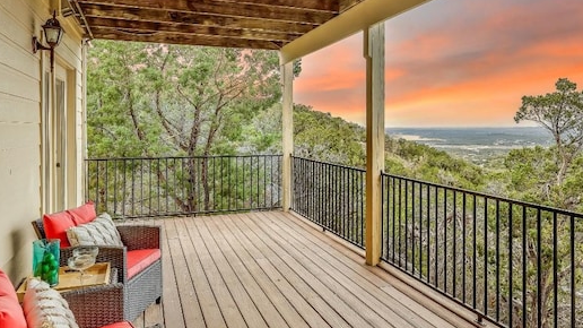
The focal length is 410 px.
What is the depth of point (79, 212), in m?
3.13
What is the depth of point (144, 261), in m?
2.98
